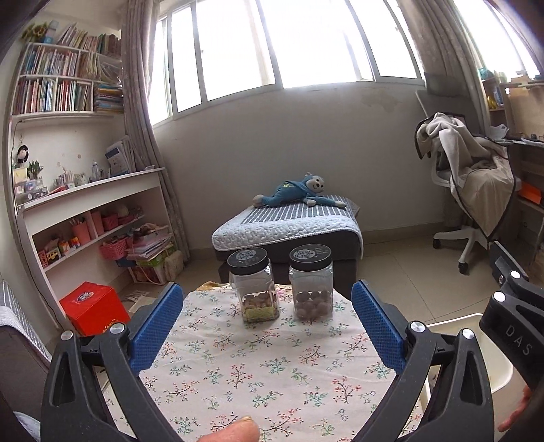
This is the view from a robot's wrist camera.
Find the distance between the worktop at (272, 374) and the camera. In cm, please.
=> about 32.0 cm
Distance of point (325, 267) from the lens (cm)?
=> about 40.7 cm
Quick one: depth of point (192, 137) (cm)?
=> about 125.8 cm
